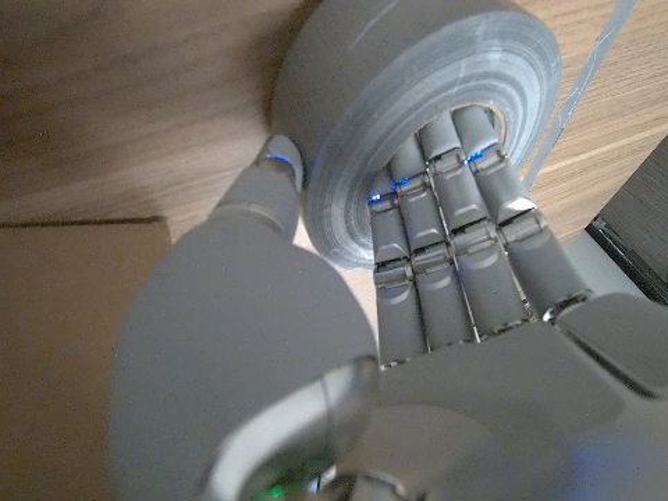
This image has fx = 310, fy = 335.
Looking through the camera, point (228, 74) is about 14.2 centimetres away.
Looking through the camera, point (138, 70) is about 13.3 centimetres away.
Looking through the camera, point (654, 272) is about 131.7 centimetres away.
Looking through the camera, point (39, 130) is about 13.8 centimetres away.
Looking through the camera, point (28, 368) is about 12.4 centimetres away.
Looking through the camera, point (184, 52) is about 13.3 centimetres away.
